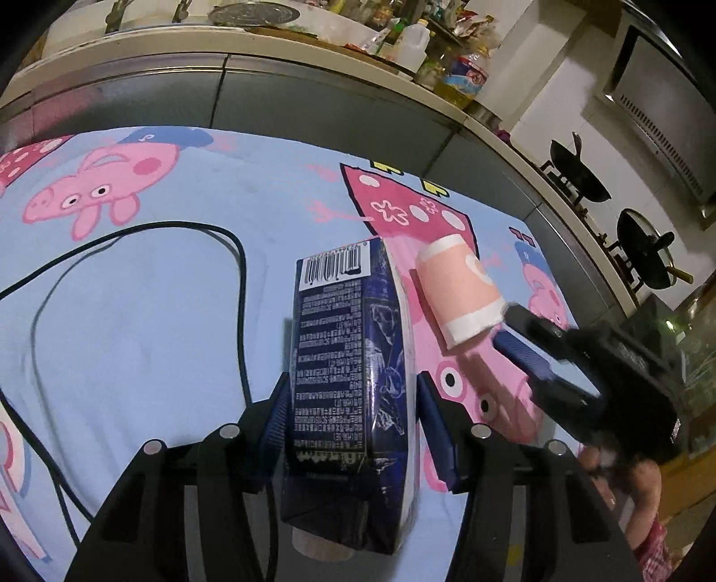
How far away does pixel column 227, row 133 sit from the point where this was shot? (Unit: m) 0.268 metres
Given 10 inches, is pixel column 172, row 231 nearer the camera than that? yes
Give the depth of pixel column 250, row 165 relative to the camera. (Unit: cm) 24.2 centimetres
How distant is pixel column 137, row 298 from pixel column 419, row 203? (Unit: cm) 32.9 centimetres
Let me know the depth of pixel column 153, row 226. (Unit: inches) 6.2 inches
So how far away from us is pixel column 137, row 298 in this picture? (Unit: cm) 13.0 centimetres
